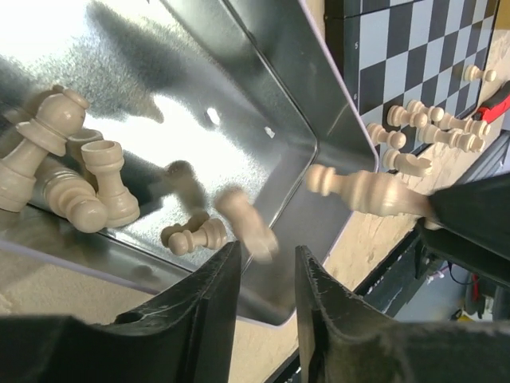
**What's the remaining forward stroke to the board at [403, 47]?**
164 mm

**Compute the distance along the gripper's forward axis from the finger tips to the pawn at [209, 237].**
21 mm

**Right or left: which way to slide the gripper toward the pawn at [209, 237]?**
left

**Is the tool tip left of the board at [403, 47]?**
yep

